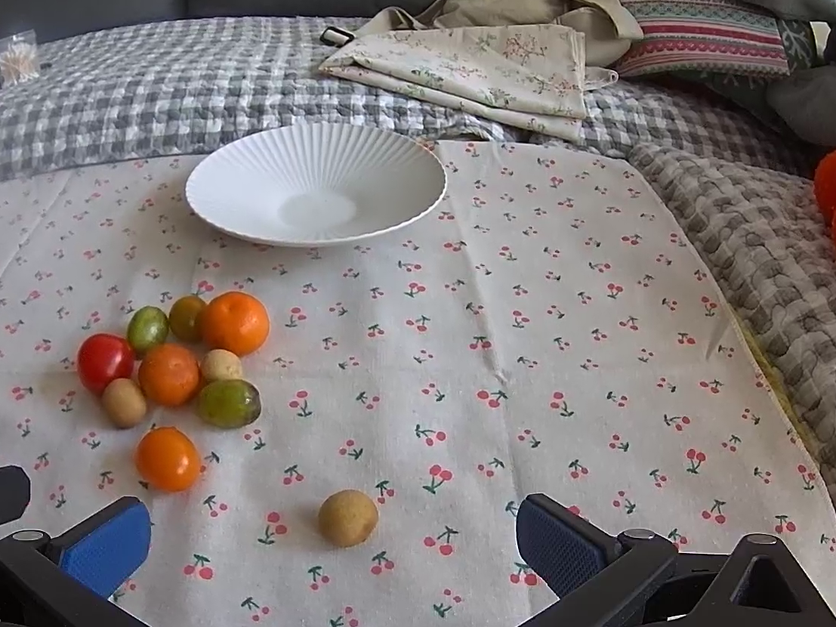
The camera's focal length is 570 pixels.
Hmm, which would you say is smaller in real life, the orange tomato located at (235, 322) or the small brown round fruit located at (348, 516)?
small brown round fruit
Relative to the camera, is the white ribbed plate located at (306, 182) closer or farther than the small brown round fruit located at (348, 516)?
farther
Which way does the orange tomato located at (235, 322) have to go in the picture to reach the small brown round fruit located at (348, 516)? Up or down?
down
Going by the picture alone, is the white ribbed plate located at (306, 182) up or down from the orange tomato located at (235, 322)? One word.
up
